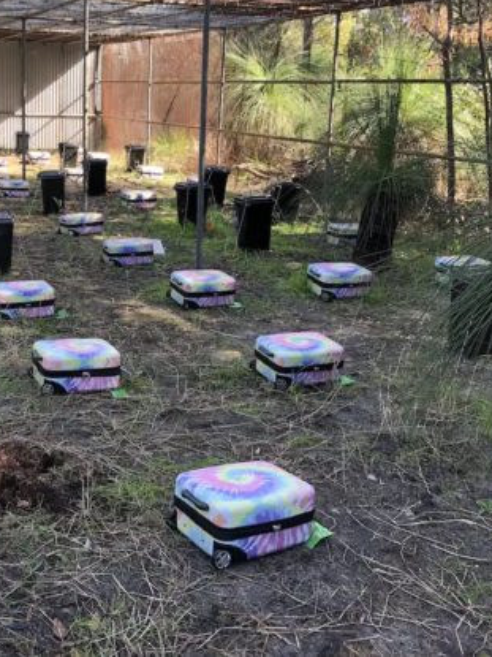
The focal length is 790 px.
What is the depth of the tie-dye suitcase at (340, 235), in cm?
800.0
